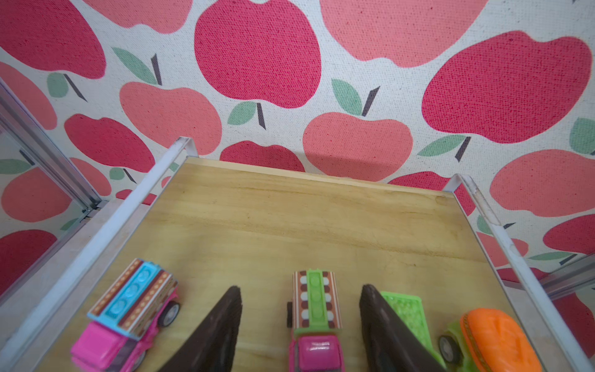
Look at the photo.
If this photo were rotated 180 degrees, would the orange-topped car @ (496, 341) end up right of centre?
no
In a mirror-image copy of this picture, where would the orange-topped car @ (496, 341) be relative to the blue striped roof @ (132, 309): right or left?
left
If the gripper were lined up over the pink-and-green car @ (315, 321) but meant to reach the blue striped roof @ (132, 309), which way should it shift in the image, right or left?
left
